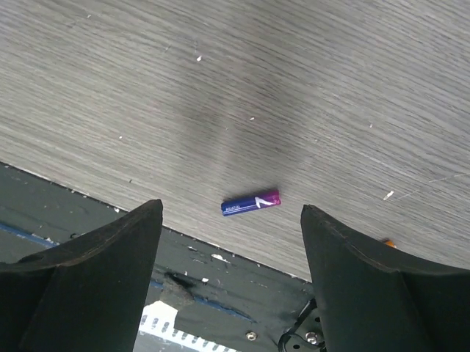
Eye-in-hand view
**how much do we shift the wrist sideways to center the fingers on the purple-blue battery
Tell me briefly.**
Should be 2.5 cm right.

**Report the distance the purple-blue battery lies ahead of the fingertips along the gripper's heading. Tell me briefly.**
That'd be 3.5 cm.

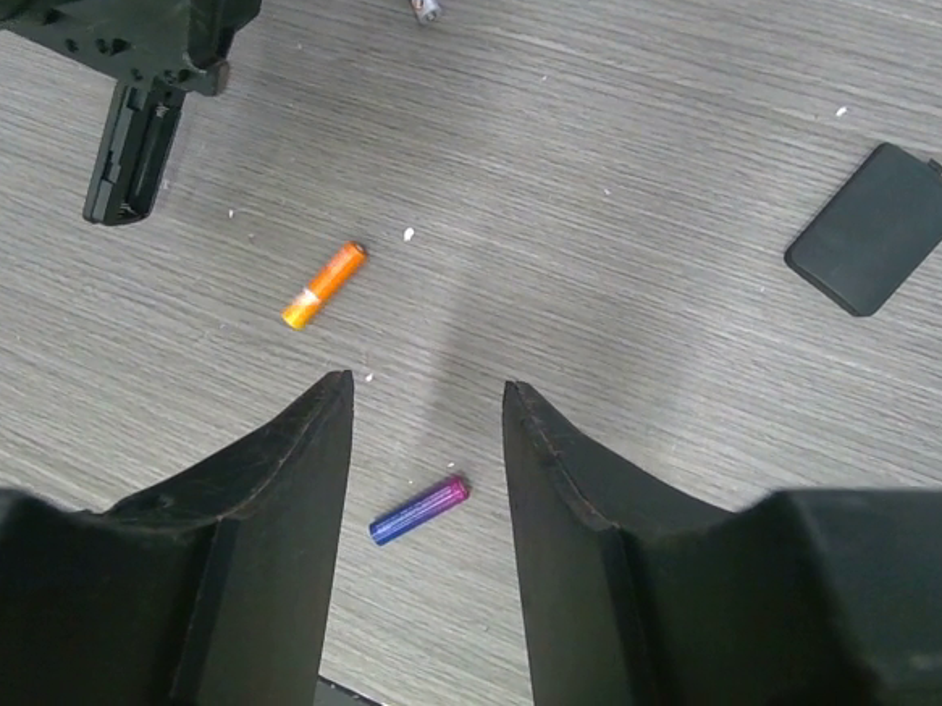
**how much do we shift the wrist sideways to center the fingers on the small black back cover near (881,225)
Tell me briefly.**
Should be 16.6 cm right.

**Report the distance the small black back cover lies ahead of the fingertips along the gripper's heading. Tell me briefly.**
That'd be 9.3 cm.

